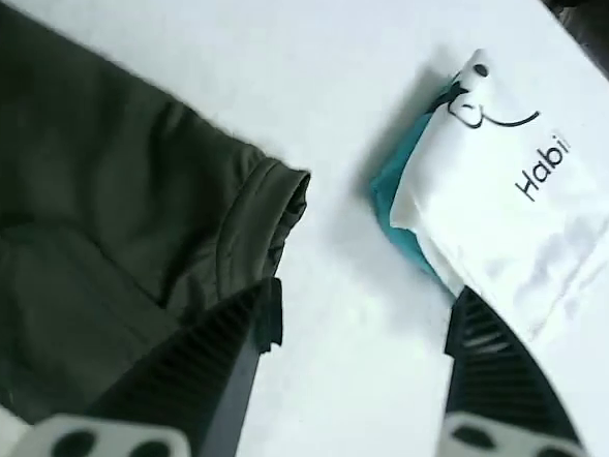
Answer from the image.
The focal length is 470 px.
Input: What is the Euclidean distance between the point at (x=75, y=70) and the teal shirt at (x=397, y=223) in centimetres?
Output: 19.5 centimetres
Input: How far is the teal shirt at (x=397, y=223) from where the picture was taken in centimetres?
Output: 27.3 centimetres
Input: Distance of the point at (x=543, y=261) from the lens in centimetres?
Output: 31.3 centimetres
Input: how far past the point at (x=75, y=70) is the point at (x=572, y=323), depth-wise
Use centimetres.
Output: 12.5 centimetres
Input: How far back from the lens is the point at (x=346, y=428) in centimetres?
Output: 28.9 centimetres
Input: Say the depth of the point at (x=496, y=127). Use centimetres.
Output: 31.3 centimetres
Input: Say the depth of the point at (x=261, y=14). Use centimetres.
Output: 29.6 centimetres
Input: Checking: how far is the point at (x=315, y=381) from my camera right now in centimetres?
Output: 28.4 centimetres
